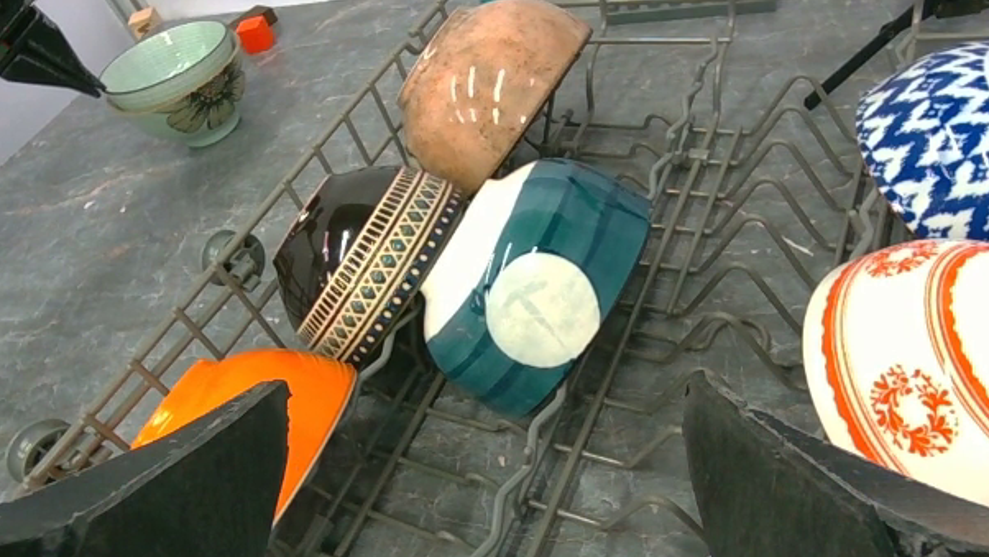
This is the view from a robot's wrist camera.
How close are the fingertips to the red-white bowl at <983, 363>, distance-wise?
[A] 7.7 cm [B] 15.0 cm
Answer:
[B] 15.0 cm
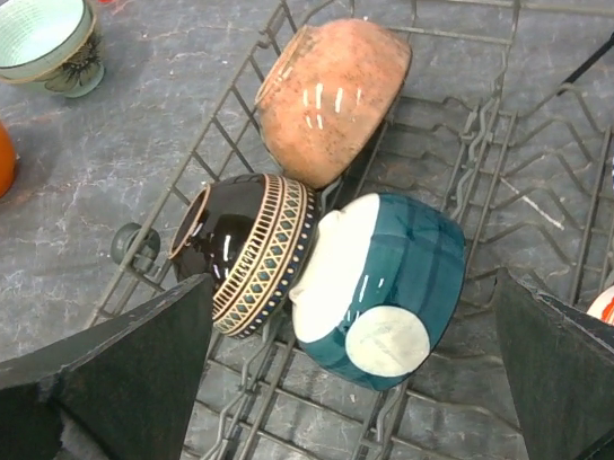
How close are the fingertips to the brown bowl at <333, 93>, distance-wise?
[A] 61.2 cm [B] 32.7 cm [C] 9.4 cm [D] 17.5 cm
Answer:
[D] 17.5 cm
